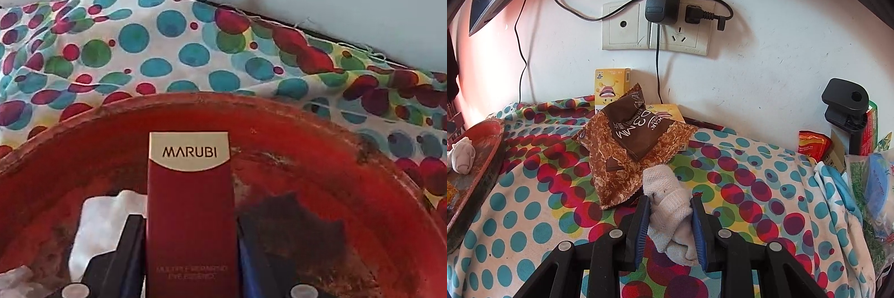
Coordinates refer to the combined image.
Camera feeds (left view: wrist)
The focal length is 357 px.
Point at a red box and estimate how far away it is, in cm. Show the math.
Location: (191, 222)
Edges: (147, 223), (236, 222)
Span in pixels = sqrt((236 - 147)**2 + (223 - 222)**2) = 89 px
True span ~ 2.6 cm
Distance from the camera = focal length * true span / span in pixels = 357 * 2.6 / 89 = 10.4 cm
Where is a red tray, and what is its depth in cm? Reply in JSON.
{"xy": [396, 192], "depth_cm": 18.7}
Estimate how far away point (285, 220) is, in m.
0.210
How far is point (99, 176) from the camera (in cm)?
21.6
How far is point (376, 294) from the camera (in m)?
0.184
